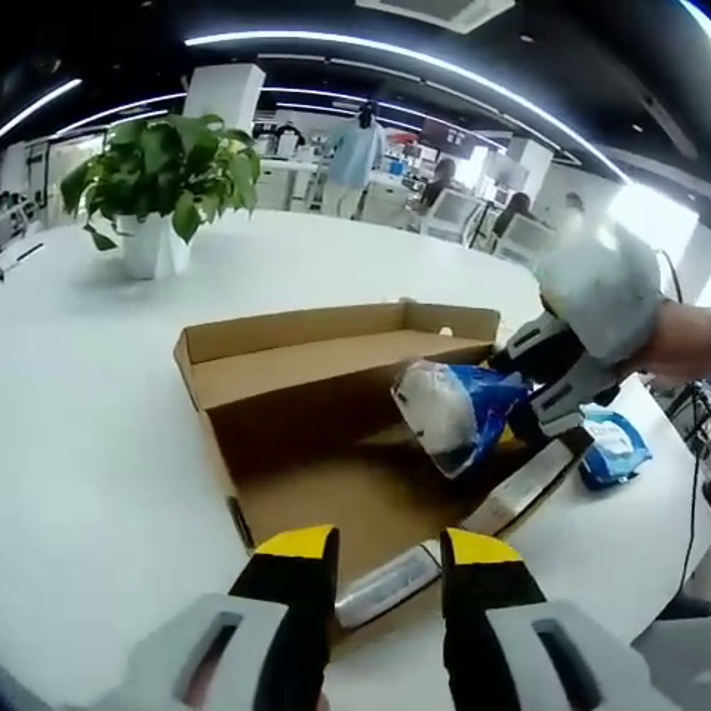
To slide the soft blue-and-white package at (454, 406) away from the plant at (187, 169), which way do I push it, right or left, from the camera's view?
right
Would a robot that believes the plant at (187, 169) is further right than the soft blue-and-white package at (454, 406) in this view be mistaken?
yes
